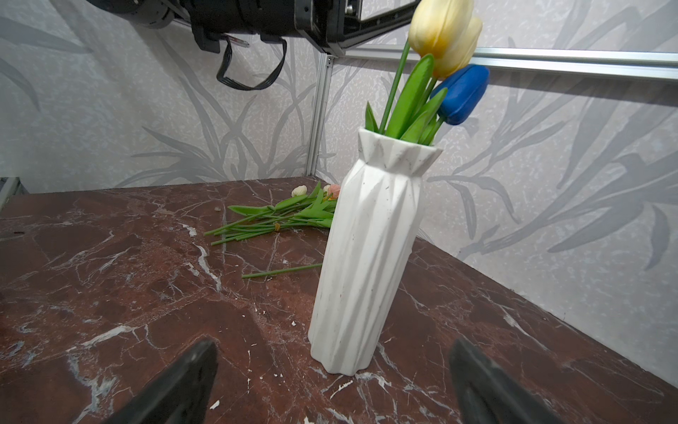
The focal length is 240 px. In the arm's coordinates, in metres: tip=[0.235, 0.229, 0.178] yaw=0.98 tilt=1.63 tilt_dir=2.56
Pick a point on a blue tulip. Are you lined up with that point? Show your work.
Blue tulip: pixel (467, 83)
Where the gripper would land, going straight down: below the image
Error right in the image ~ 0.085 m
Error up in the image ~ 0.132 m
Image right, in the arm's axes = (cos(yaw), sin(yaw)) = (cos(0.98), sin(0.98)) = (0.557, 0.830)
Image up, in the arm's axes = (-sin(yaw), cos(yaw)) = (-0.830, 0.557)
Move = error right * image right + error up * image up = 0.085 * (0.557, 0.830) + 0.132 * (-0.830, 0.557) = (-0.062, 0.144) m
New position = tip + move = (0.235, 0.229) + (-0.062, 0.144) = (0.173, 0.373) m
Distance to move = sqrt((-0.062)**2 + 0.144**2) = 0.157 m
Lined up (within 0.02 m)? 0.157 >= 0.02, so no
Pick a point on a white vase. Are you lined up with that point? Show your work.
White vase: pixel (378, 214)
Where the gripper would land, going straight down: below the image
Error right in the image ~ 0.039 m
Error up in the image ~ 0.109 m
Image right, in the arm's axes = (cos(yaw), sin(yaw)) = (cos(0.98), sin(0.98)) = (0.557, 0.830)
Image up, in the arm's axes = (-sin(yaw), cos(yaw)) = (-0.830, 0.557)
Move = error right * image right + error up * image up = 0.039 * (0.557, 0.830) + 0.109 * (-0.830, 0.557) = (-0.069, 0.093) m
New position = tip + move = (0.235, 0.229) + (-0.069, 0.093) = (0.166, 0.322) m
Distance to move = sqrt((-0.069)**2 + 0.093**2) = 0.116 m
Lined up (within 0.02 m)? 0.116 >= 0.02, so no
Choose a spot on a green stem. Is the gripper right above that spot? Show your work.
Green stem: pixel (269, 272)
Where the gripper would land, going straight down: below the image
Error right in the image ~ -0.063 m
Error up in the image ~ 0.252 m
Image right, in the arm's axes = (cos(yaw), sin(yaw)) = (cos(0.98), sin(0.98)) = (0.557, 0.830)
Image up, in the arm's axes = (-sin(yaw), cos(yaw)) = (-0.830, 0.557)
Move = error right * image right + error up * image up = -0.063 * (0.557, 0.830) + 0.252 * (-0.830, 0.557) = (-0.244, 0.088) m
New position = tip + move = (0.235, 0.229) + (-0.244, 0.088) = (-0.009, 0.317) m
Distance to move = sqrt((-0.244)**2 + 0.088**2) = 0.259 m
Lined up (within 0.02 m)? 0.259 >= 0.02, so no
